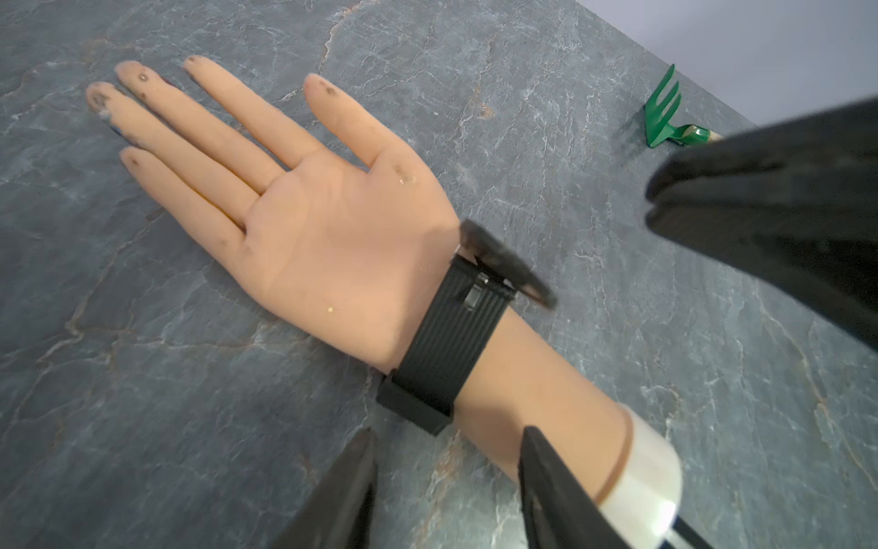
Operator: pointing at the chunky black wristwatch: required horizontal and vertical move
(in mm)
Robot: 9 millimeters left / 2 millimeters up
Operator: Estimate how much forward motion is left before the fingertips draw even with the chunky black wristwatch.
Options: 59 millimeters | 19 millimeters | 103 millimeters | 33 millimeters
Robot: 19 millimeters
